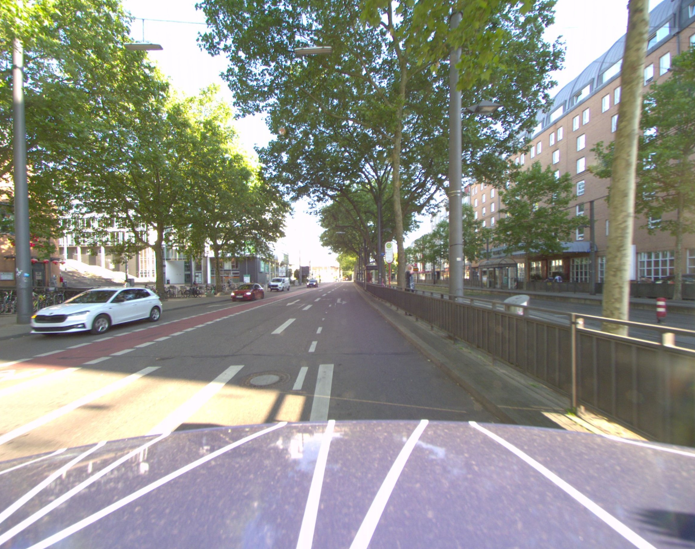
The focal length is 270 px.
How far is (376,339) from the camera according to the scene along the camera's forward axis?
7.37 metres

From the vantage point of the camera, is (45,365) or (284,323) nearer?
(45,365)

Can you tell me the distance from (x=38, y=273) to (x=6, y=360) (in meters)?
36.7

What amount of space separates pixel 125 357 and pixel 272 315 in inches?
281

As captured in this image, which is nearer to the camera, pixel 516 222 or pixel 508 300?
pixel 508 300

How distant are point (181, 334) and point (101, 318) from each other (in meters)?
2.60

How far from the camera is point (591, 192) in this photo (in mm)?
34297

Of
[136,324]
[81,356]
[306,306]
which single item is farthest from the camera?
[306,306]

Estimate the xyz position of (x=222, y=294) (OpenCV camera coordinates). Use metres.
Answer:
(-13.29, 2.12, 28.31)

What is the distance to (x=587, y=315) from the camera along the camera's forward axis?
12027mm

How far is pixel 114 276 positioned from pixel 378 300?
6198 centimetres

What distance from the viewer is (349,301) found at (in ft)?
64.5

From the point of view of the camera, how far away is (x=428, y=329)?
23.6ft

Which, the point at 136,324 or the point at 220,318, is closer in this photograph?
the point at 136,324

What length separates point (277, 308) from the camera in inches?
641

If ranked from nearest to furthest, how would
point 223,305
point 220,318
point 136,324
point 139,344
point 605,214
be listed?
point 139,344
point 136,324
point 220,318
point 223,305
point 605,214

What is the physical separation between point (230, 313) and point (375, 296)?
31.0ft

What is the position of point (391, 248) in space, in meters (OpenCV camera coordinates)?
(2.78, -1.62, 17.72)

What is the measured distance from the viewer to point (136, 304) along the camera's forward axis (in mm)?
9698

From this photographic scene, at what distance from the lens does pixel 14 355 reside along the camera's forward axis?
6.27 metres

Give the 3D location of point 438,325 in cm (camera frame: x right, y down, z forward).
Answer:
(210, 119, 647)

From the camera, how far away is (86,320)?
7691 mm

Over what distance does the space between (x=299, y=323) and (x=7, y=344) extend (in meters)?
8.68
